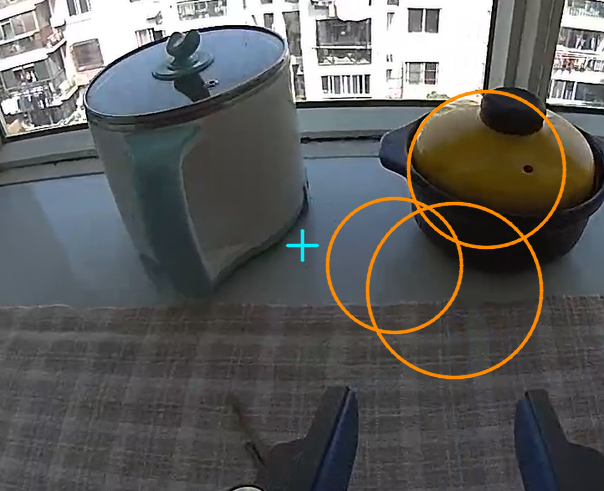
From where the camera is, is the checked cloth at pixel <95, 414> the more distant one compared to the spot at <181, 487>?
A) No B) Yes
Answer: B)
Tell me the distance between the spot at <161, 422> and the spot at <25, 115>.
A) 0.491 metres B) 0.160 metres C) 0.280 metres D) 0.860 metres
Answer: A)
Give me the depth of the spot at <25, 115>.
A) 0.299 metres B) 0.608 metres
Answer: B)
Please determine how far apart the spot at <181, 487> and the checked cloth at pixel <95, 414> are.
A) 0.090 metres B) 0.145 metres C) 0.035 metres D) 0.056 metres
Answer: A)
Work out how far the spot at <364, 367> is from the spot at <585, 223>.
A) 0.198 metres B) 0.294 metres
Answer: A)
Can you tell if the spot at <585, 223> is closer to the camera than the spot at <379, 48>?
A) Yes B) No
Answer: A)
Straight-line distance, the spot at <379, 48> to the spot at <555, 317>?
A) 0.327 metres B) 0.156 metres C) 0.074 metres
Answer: A)
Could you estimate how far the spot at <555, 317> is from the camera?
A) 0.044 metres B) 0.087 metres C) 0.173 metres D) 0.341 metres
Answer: D)
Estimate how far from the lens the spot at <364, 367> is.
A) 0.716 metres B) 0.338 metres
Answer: B)
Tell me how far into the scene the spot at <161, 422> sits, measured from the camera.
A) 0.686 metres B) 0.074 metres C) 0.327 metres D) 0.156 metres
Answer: C)
